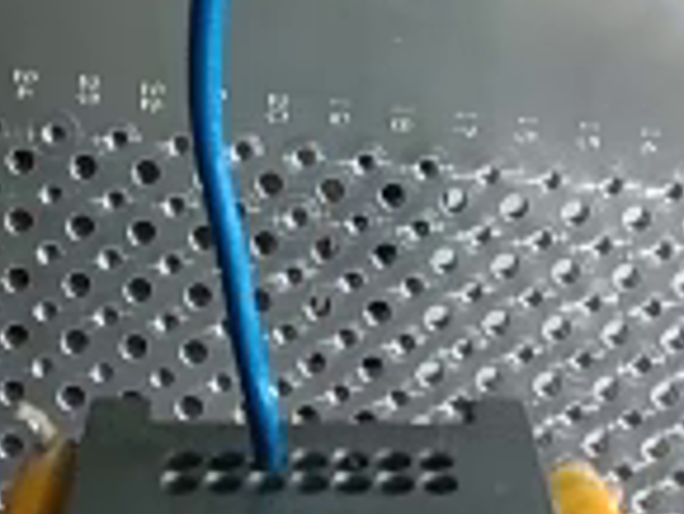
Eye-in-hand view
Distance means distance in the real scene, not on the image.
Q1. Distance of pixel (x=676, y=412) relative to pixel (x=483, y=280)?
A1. 8.2 cm

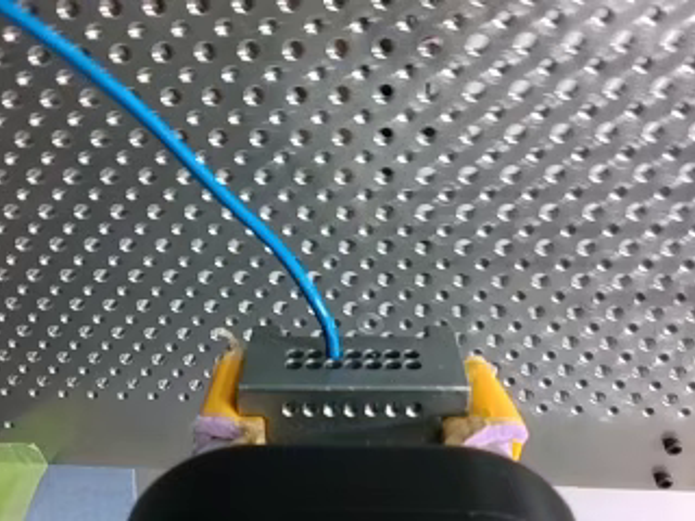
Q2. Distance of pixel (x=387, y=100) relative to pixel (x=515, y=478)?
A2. 24.3 cm

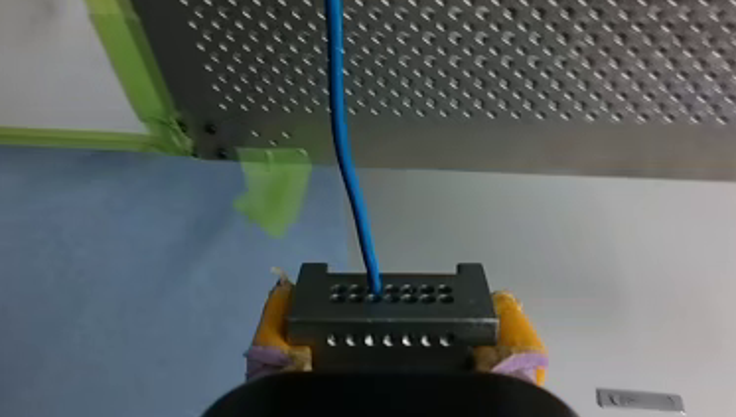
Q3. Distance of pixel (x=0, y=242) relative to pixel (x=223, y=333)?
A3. 29.3 cm

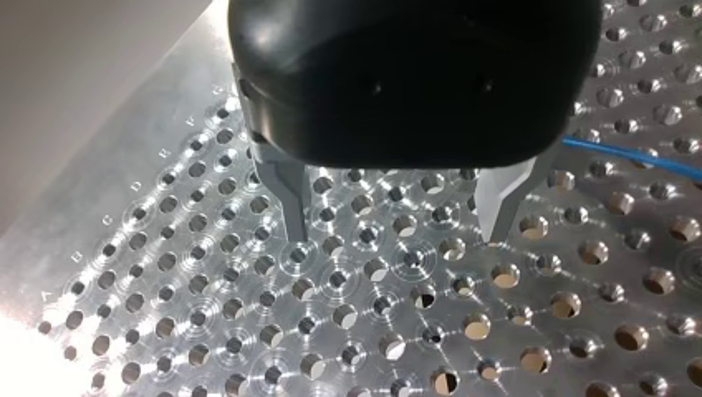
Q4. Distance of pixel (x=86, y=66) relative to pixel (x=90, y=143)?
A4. 6.1 cm

